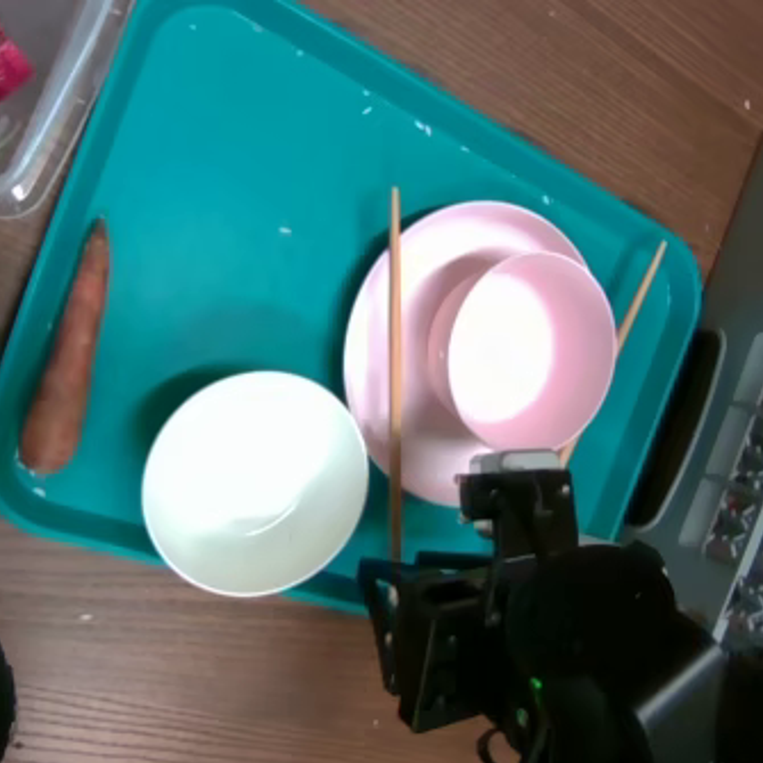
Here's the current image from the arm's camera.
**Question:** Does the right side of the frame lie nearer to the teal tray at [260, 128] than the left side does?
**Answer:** No

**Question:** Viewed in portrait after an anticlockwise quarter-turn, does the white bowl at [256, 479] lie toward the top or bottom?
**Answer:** Bottom

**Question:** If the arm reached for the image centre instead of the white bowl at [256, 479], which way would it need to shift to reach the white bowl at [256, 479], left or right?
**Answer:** Left

